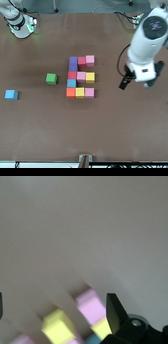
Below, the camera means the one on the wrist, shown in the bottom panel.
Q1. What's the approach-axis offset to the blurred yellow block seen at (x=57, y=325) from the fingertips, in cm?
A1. 30.6 centimeters

